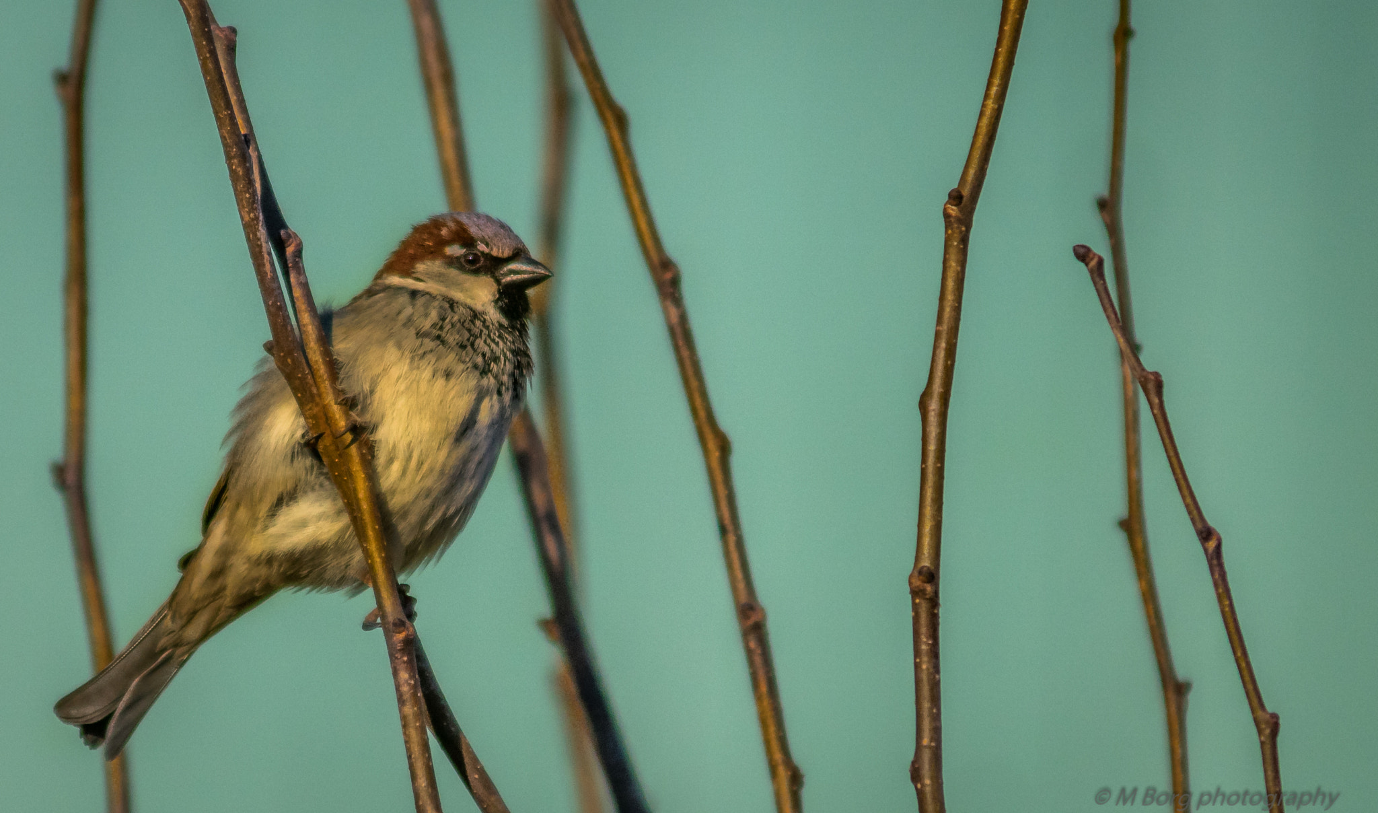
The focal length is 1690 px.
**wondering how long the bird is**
14 cm end to end.

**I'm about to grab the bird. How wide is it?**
I'd estimate 5 cm.

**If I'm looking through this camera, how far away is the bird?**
34 cm from the camera.

